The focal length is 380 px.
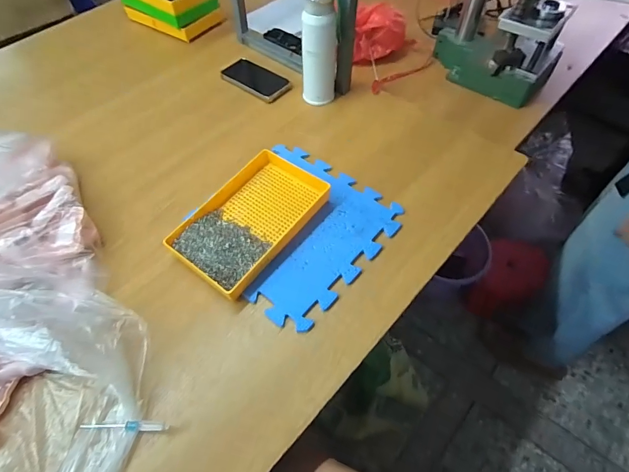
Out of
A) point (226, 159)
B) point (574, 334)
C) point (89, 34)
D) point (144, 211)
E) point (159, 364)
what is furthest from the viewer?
point (574, 334)

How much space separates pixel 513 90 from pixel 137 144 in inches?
31.61

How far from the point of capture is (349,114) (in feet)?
2.717

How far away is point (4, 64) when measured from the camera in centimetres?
104.8

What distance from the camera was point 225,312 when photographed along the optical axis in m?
0.553

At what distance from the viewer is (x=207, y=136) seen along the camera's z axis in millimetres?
770

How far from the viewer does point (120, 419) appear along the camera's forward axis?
0.464 meters

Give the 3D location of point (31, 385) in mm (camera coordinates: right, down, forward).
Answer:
(-378, 199, 486)

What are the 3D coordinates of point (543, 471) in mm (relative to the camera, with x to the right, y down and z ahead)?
(668, 690, 1163)

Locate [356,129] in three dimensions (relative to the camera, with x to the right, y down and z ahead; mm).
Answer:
(85, -220, 801)

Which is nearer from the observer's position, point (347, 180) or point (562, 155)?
point (347, 180)

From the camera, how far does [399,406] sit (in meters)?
1.131

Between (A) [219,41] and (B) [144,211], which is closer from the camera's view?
(B) [144,211]

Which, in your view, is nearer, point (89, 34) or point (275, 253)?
point (275, 253)

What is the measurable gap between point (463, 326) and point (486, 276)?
191mm

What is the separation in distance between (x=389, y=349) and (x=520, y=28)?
82.2 cm

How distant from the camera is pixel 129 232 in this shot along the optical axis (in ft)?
2.091

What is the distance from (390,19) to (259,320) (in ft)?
2.607

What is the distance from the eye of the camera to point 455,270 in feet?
4.348

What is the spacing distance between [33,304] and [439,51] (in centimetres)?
98.7

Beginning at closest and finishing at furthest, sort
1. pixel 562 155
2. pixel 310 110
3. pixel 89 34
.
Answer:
pixel 310 110 < pixel 89 34 < pixel 562 155

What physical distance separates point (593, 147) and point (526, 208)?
0.903 m

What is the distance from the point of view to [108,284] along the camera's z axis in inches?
22.85
